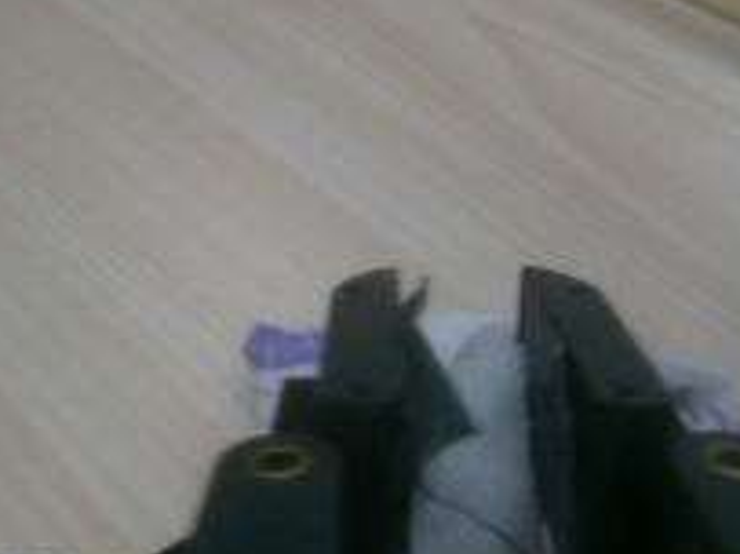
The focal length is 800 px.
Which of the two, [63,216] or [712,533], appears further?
[63,216]

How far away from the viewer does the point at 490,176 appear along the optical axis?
18.7 centimetres

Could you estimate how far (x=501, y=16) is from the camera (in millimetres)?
216

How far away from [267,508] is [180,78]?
16.9 cm

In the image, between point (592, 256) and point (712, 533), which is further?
point (592, 256)

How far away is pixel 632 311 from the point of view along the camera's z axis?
16.5 cm

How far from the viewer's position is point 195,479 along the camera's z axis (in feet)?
0.50

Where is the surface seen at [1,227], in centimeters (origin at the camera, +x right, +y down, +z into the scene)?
(-8.7, -1.2, 18.9)

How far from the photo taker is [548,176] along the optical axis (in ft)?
0.61

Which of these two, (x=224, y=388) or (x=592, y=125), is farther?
(x=592, y=125)

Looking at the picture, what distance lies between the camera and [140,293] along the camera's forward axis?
176 millimetres

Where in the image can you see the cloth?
(464, 519)

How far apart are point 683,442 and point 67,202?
0.16 metres

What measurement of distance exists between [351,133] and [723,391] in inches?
4.08

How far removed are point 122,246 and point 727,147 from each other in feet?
0.47

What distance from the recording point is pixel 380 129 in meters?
0.20

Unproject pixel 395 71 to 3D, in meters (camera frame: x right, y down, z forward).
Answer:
(0.007, -0.054, 0.208)

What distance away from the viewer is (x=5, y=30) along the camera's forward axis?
0.23 metres
